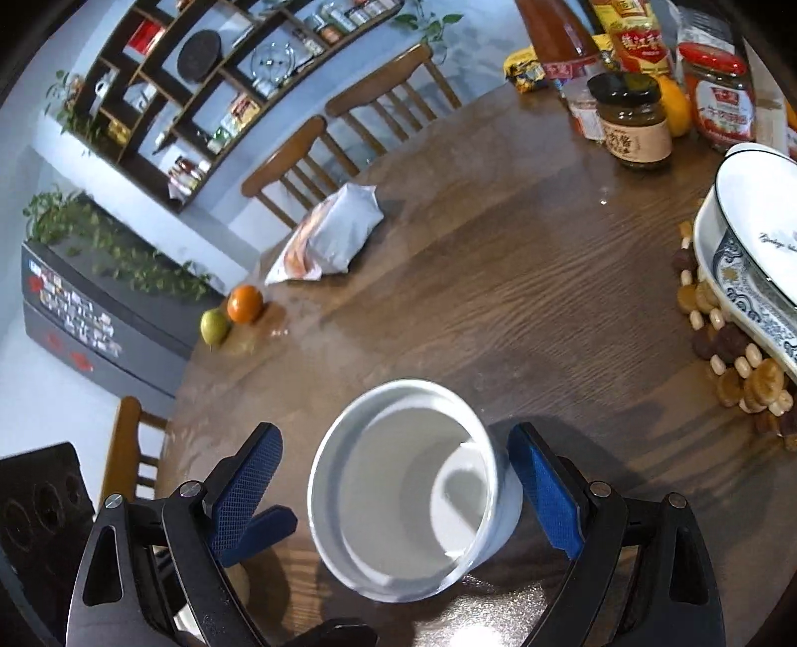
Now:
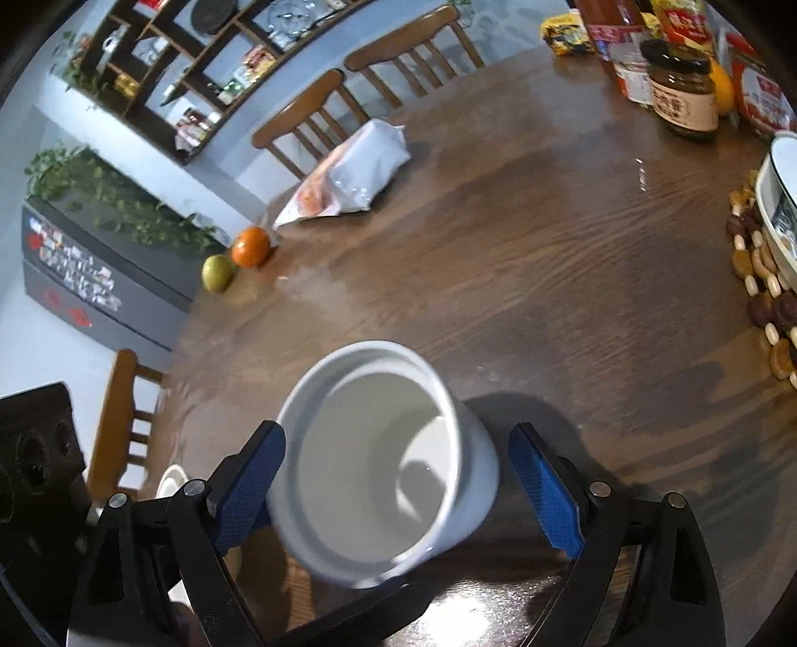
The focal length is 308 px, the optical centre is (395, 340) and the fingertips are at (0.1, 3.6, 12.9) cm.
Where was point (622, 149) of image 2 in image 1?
[581, 188]
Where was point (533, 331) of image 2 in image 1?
[484, 386]
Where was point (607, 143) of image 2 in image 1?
[568, 184]
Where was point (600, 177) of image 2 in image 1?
[561, 221]
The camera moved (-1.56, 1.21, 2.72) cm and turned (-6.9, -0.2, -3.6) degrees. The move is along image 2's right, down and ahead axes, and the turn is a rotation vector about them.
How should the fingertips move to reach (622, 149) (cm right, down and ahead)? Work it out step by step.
Match in image 1: (581, 188)
Lens distortion: too large to triangulate
Depth by eye ≈ 14.3 cm
Right of the camera ≈ 16.3 cm
Down from the camera ≈ -13.8 cm
Offset = (right, down, depth) - fingertips = (16.3, -13.8, 14.3) - (0.1, 3.6, 12.9) = (16.2, -17.4, 1.4) cm
Between the fingers? no
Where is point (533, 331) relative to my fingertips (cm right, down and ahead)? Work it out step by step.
Match in image 1: (484, 386)
Lens distortion: too large to triangulate
Depth by eye ≈ 14.0 cm
Right of the camera ≈ 6.7 cm
Down from the camera ≈ -0.5 cm
Offset = (right, down, depth) - fingertips = (6.7, -0.5, 14.0) - (0.1, 3.6, 12.9) = (6.6, -4.1, 1.1) cm
Between the fingers? no
